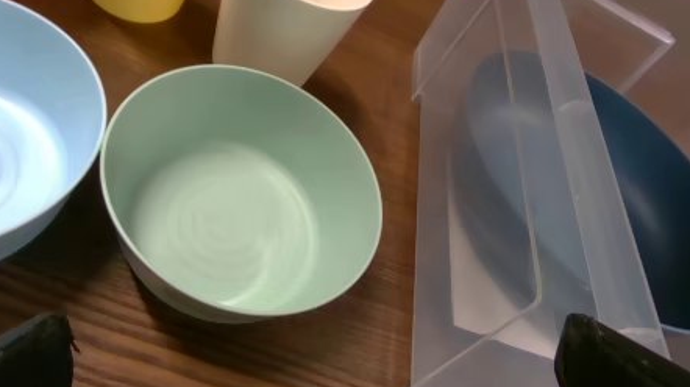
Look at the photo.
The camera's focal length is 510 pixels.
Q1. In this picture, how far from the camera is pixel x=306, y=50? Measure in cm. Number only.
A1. 25

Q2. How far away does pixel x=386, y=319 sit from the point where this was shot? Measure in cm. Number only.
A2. 25

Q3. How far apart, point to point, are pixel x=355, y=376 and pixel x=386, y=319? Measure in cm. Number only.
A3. 3

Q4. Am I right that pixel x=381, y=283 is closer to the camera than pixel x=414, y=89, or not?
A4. Yes

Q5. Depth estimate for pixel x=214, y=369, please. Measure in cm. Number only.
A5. 20

